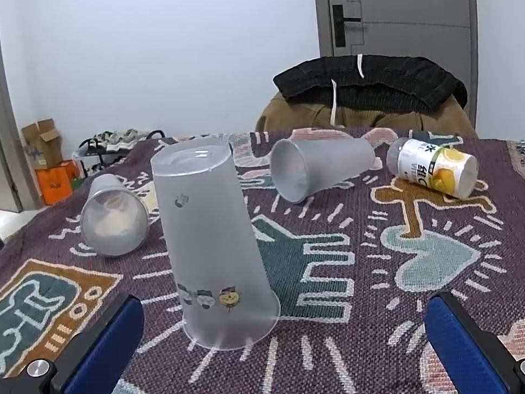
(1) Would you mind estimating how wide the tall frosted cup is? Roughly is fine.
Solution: 64mm
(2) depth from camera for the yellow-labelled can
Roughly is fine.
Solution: 417mm
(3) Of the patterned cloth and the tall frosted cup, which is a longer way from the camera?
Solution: The patterned cloth
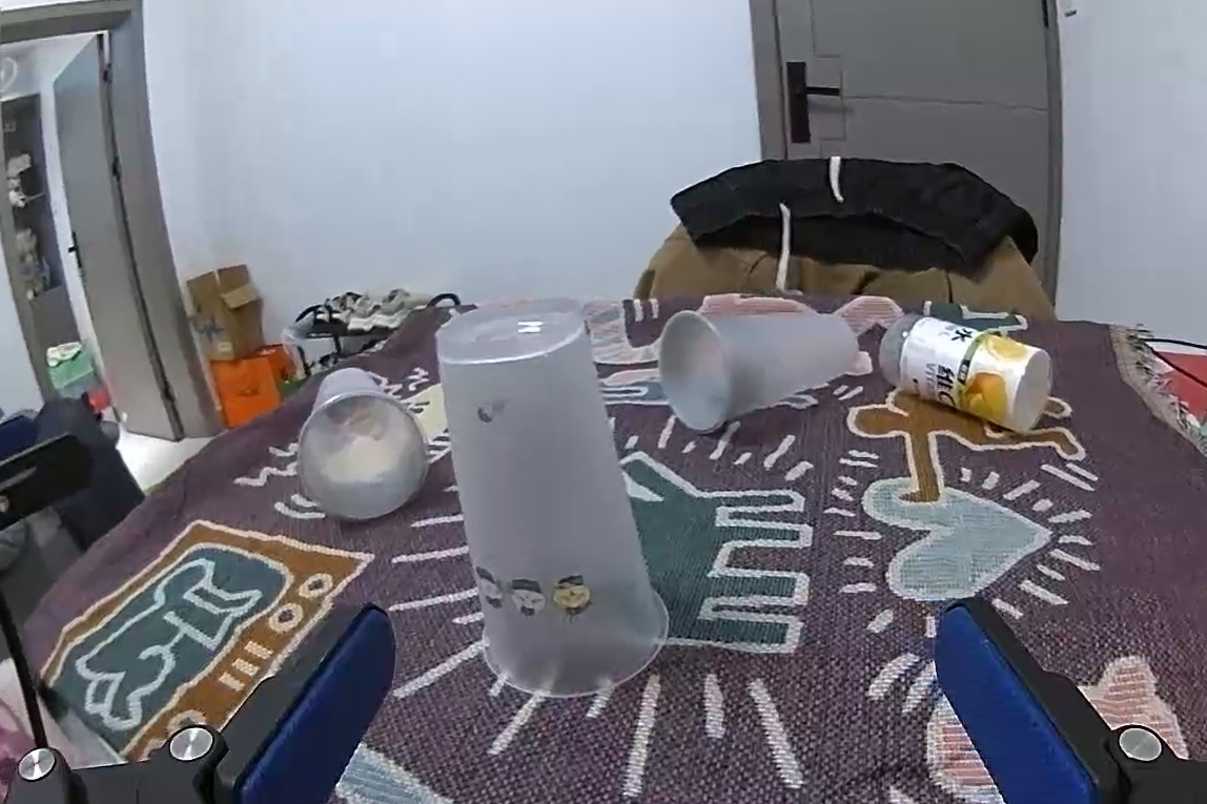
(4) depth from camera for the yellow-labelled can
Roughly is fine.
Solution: 422mm
